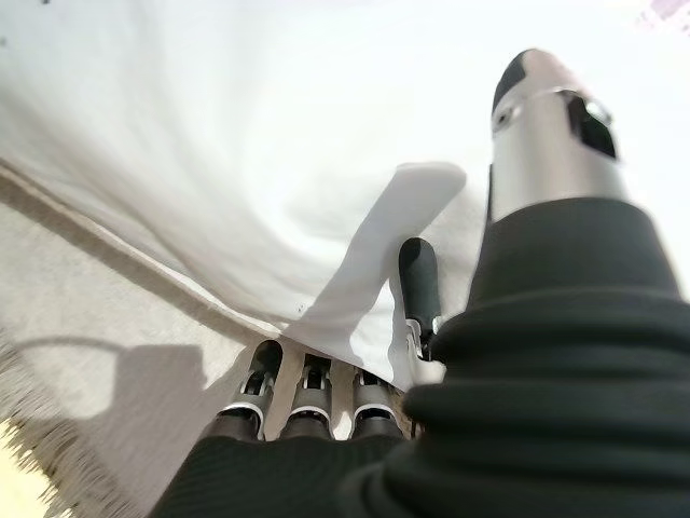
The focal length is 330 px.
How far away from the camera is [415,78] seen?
13.1 cm

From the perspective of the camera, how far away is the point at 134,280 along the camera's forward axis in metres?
0.16

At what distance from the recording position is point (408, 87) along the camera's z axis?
131mm

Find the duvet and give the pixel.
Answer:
(376,260)

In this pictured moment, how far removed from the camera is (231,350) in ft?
0.54

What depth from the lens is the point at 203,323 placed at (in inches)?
6.45

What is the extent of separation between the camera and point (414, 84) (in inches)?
5.17

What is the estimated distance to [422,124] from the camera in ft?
0.43

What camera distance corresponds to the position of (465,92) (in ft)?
0.43
